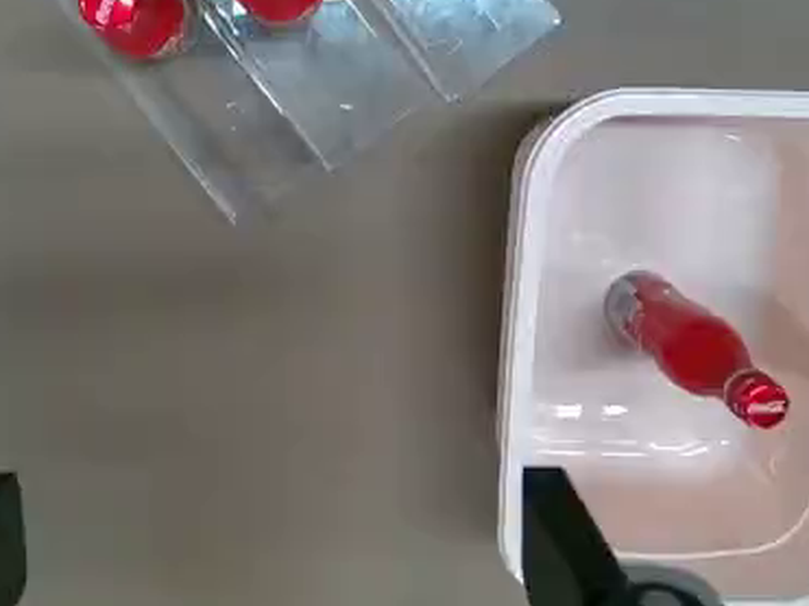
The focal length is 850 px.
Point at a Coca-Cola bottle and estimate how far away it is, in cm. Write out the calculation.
Position in the image: (692, 347)
Edge pixels: (675, 385), (720, 318)
Apparent size = √((720 − 675)² + (385 − 318)²) = 81 px
Actual size ≈ 5.2 cm
Distance = focal length × actual size ÷ apparent size = 850 × 5.2 ÷ 81 = 54.6 cm
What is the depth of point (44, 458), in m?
0.647
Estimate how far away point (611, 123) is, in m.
0.606
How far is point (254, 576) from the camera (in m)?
0.666
